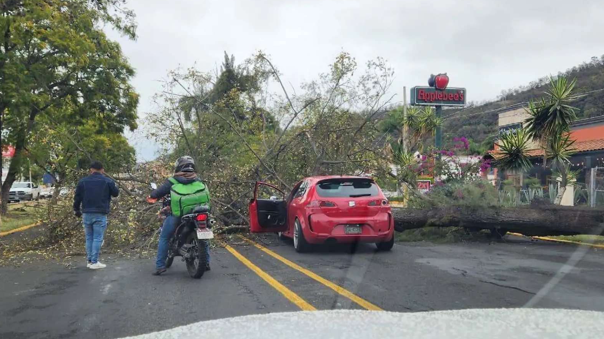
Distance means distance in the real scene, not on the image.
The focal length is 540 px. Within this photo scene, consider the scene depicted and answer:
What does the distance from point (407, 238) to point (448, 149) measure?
14.6ft

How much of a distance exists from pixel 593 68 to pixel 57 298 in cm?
5584

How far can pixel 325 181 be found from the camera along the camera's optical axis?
418 inches

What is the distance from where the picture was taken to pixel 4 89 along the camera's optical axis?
2047cm

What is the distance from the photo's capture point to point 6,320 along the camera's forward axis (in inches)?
223

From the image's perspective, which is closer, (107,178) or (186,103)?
(107,178)

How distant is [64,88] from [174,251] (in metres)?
18.7

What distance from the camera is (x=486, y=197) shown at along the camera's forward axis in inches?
509

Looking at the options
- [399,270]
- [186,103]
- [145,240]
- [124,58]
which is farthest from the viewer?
[124,58]

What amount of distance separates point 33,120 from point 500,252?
21277mm

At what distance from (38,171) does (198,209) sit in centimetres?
2432

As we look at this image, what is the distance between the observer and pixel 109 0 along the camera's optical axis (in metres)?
16.2

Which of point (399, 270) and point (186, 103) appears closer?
point (399, 270)

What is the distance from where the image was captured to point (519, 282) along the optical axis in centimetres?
755

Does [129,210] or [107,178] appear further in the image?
[129,210]

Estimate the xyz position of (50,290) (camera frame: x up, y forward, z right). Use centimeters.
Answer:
(-167, 723, -346)

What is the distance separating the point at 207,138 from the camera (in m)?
15.4

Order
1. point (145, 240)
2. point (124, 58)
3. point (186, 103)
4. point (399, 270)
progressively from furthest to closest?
point (124, 58) > point (186, 103) > point (145, 240) > point (399, 270)

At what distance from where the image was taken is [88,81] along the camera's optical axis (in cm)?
2437

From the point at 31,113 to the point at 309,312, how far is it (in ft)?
76.4

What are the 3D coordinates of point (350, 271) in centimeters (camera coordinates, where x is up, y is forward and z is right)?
(-160, 838, 75)

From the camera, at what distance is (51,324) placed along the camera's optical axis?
5467 millimetres

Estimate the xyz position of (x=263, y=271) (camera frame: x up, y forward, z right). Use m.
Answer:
(-1.61, 8.42, -0.60)
